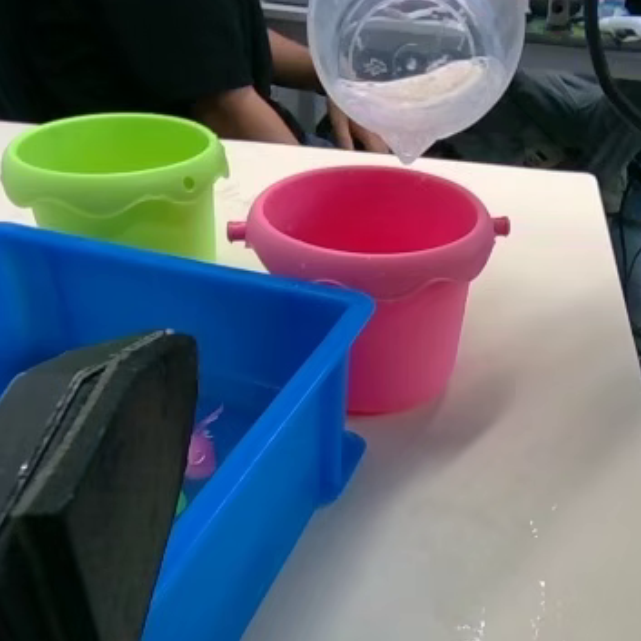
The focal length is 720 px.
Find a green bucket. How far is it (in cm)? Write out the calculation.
Pixel: (122, 177)
Opposite edges: (5, 152), (212, 193)
Span in the image = √((212 - 5)² + (193 - 152)²) = 211 px
Physical span ≈ 10.5 cm
Distance from the camera = focal length × physical span / span in the image = 720 × 10.5 / 211 = 35.8 cm
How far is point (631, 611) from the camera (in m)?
0.254
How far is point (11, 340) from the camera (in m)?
0.334
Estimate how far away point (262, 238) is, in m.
0.301
